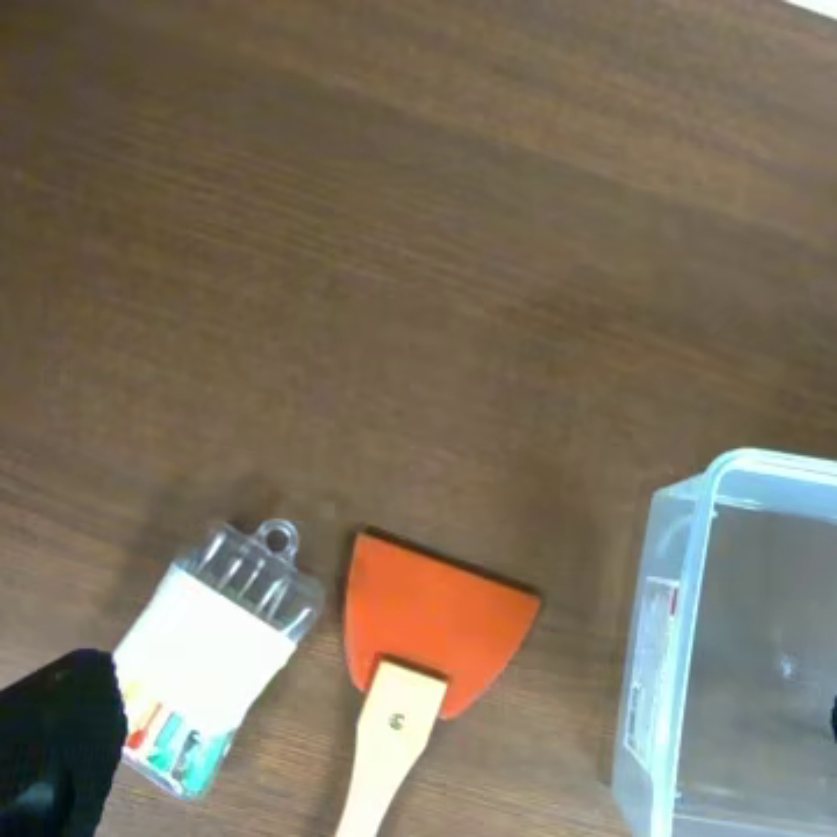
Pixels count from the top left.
The wooden handle at (403,700) relative to the end effector axis, up/down, as seen from the wrist camera?

20.3 cm down

Are the gripper fingertips closer than 17 cm to the scraper at (440,619)? Yes or no?

No

Along the gripper's axis, how far is the wooden handle at (403,700) ahead of the jaws?

19.0 cm

How far is the wooden handle at (403,700) laterally from where the fingertips are?

3.9 cm to the left

